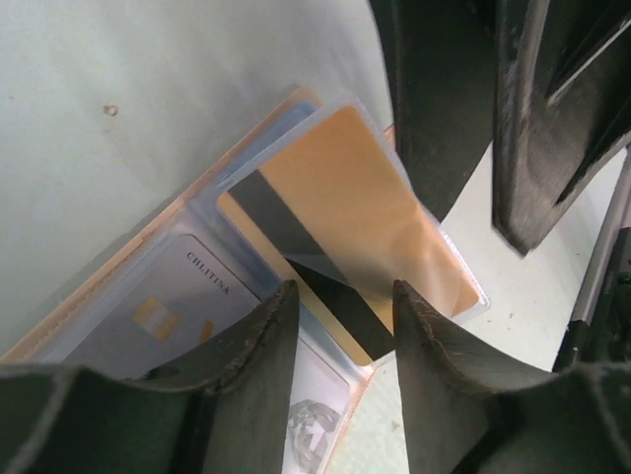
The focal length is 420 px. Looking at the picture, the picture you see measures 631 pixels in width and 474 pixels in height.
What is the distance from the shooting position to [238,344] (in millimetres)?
90

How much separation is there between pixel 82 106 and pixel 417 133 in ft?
0.346

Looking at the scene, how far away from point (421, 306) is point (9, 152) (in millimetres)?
119

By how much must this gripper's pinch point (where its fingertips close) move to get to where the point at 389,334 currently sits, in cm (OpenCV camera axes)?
(1.7, 1.8, 0.7)

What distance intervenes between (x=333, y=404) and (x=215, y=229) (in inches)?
3.16

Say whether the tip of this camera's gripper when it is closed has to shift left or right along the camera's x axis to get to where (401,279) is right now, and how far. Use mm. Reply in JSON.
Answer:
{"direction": "right", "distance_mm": 19}

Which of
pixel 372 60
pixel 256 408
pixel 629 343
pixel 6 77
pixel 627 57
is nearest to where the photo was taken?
pixel 256 408

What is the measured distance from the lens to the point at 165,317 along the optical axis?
13.5cm

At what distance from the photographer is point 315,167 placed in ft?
0.441

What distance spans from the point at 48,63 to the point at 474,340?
5.59 inches

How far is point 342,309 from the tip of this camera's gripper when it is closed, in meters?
0.008

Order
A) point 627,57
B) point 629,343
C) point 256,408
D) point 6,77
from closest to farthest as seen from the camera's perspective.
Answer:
point 256,408 → point 627,57 → point 6,77 → point 629,343

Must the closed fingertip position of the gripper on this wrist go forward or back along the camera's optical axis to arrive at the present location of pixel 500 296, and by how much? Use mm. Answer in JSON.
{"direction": "forward", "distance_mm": 102}

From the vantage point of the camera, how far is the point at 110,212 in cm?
13.3

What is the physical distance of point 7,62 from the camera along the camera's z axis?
12.6 centimetres

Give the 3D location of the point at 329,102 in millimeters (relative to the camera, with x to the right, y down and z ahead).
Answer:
(7, -63, 198)

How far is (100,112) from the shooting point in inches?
5.40

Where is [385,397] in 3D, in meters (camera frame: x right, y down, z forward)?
(0.031, 0.069, 0.180)

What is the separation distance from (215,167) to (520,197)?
0.104m

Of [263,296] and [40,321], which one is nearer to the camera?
[40,321]

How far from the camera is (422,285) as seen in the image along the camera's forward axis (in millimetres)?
150

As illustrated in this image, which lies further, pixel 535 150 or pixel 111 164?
pixel 111 164

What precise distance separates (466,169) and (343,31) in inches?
4.44

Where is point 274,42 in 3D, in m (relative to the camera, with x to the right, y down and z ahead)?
(-0.017, -0.085, 0.186)

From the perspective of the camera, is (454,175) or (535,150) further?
(454,175)

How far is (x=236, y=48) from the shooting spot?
17.4 cm

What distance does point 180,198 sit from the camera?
14.6 centimetres
